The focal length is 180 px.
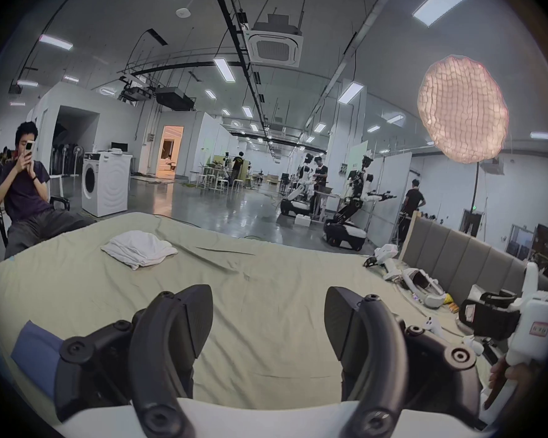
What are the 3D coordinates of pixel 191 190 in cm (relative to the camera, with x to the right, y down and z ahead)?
(-233.9, -78.4, 457.1)

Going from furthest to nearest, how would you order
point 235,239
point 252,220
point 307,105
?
point 307,105, point 252,220, point 235,239

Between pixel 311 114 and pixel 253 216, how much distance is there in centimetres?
547.3

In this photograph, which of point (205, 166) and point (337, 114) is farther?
point (205, 166)

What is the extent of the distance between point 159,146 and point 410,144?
1067.8cm

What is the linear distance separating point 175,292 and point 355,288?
673 millimetres

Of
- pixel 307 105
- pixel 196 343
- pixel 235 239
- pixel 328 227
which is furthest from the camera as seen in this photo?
pixel 307 105

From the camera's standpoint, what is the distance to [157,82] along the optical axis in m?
4.313

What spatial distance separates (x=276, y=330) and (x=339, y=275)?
1.550 ft

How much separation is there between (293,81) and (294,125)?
207.7 cm

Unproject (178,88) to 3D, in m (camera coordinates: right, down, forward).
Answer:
(-3.304, -4.525, 4.409)

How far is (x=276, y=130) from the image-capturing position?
688.1cm

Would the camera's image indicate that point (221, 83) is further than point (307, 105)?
No

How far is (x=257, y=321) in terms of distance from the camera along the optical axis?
1.350ft

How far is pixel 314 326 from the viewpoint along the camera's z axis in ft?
1.405

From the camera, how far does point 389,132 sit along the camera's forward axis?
5.763 metres

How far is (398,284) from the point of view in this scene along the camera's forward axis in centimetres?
72.9

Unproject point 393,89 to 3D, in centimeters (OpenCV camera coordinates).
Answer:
(396.8, -418.8, 381.5)

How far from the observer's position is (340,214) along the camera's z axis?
2712mm

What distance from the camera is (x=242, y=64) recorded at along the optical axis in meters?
3.150

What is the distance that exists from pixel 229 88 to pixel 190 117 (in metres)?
1.923

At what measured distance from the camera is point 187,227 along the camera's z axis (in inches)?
36.92

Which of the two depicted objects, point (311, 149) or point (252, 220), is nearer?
point (252, 220)
